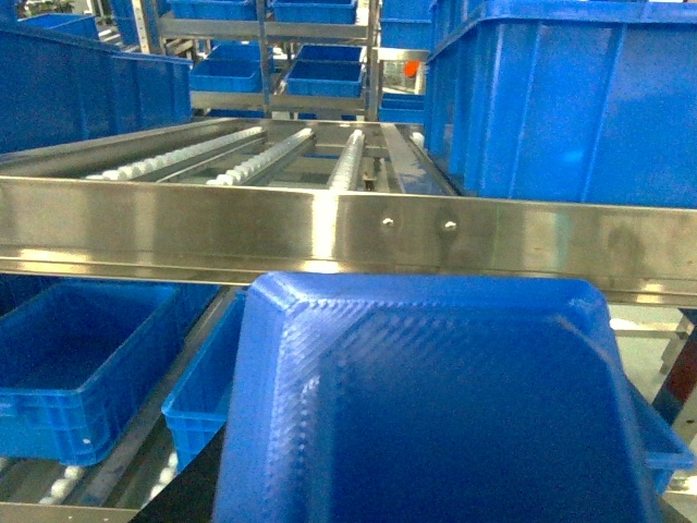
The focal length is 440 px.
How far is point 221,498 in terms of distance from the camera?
65 mm

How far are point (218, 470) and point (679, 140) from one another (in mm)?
441

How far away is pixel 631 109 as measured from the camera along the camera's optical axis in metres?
0.359

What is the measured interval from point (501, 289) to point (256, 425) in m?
0.045

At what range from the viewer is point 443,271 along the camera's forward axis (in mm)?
388

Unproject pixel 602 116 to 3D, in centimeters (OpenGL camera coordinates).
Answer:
(20.0, 12.8, -35.7)

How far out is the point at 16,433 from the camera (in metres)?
0.735

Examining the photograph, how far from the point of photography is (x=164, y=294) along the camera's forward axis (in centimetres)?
108.2

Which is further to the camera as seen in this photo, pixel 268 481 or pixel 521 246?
pixel 521 246

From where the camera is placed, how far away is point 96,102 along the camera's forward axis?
2.472 feet

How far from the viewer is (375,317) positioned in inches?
2.75

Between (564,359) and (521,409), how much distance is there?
0.037 ft

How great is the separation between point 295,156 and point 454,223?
559 mm

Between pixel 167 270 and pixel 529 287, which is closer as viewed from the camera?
pixel 529 287

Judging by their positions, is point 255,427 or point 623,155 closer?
point 255,427

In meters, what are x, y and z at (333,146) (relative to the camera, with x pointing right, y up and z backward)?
(-0.068, 0.353, -1.234)

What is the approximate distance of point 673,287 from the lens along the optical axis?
402 millimetres

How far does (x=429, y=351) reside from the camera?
2.64 inches

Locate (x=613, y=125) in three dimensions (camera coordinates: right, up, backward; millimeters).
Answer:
(214, 123, -365)

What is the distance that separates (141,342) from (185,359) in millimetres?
195

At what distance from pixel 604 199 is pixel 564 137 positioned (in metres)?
0.071

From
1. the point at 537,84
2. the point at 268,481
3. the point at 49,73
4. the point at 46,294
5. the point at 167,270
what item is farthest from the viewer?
the point at 46,294

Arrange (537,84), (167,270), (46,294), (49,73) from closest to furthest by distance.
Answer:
(537,84) < (167,270) < (49,73) < (46,294)
